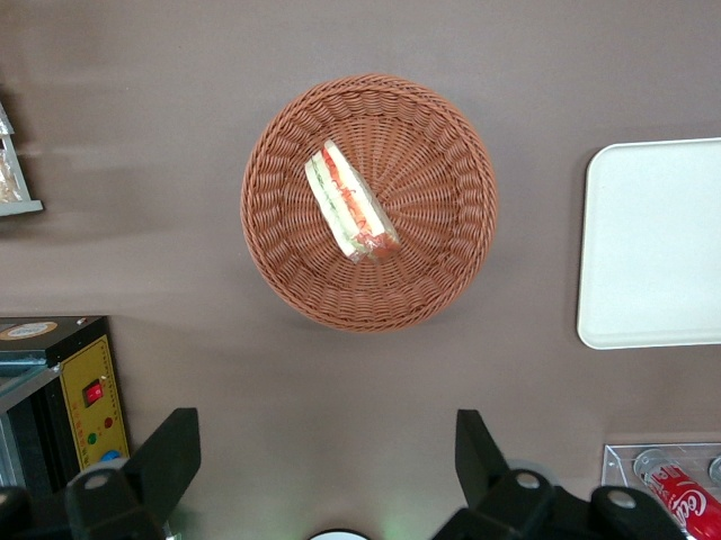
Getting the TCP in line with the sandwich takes 0.00 metres to the right and 0.08 metres up.
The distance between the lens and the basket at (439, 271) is 0.55 metres.
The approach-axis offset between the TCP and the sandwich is 0.31 metres.
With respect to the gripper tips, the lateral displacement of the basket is 0.11 metres to the right.
